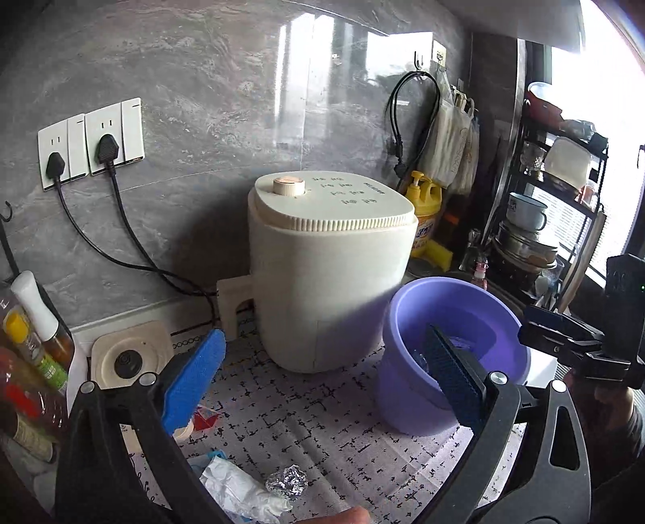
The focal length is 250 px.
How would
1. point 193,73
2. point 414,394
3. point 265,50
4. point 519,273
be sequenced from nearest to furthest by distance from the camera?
1. point 414,394
2. point 193,73
3. point 265,50
4. point 519,273

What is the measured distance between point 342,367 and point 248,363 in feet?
0.505

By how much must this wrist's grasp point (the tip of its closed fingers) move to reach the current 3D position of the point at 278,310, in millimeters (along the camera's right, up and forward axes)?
(-50, -26, 156)

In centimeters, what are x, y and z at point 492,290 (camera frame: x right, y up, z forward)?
(49.6, -9.4, 59.4)

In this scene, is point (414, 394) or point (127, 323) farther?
point (127, 323)

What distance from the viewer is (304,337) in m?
0.299

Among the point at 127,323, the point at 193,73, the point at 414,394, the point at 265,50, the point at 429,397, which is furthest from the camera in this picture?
the point at 127,323

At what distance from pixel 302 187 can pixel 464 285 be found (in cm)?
25.8

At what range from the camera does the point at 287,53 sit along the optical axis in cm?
29.0

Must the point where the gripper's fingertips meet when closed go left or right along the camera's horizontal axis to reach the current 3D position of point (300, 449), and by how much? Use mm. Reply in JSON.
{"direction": "left", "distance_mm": 28}

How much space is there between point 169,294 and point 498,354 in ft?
1.763

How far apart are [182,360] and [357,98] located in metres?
0.492

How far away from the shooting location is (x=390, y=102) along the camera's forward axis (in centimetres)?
44.8

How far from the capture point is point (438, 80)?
1.528ft

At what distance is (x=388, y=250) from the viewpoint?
0.867 feet

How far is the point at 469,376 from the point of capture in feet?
0.232

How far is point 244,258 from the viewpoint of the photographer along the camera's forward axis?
0.447m

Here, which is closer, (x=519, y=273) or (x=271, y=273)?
(x=271, y=273)

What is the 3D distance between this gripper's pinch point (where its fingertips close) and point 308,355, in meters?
0.213

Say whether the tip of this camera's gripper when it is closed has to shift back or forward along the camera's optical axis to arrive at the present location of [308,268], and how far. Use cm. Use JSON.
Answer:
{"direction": "forward", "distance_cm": 11.4}

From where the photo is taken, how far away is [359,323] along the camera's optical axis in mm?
312

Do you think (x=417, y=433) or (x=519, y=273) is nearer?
(x=417, y=433)

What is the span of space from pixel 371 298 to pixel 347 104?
356 mm

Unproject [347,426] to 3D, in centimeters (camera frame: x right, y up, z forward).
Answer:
(3.6, -23.5, 28.9)

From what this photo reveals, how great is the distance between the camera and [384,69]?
0.396 metres

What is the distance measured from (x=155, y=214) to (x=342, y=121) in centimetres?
36.2

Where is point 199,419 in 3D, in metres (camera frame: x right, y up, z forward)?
(-0.167, -0.220, 0.257)
